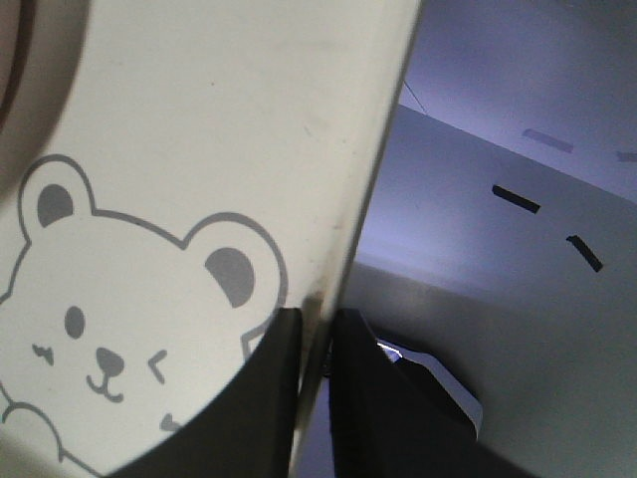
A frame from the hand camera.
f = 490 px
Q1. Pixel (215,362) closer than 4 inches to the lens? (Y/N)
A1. N

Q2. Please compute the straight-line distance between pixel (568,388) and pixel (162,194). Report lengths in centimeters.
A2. That's roughly 109.1 centimeters.

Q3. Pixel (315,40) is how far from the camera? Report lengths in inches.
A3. Depth: 5.5 inches.

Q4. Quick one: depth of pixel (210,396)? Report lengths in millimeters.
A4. It's 151 millimeters away.

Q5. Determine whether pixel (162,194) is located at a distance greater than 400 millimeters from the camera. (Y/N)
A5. N

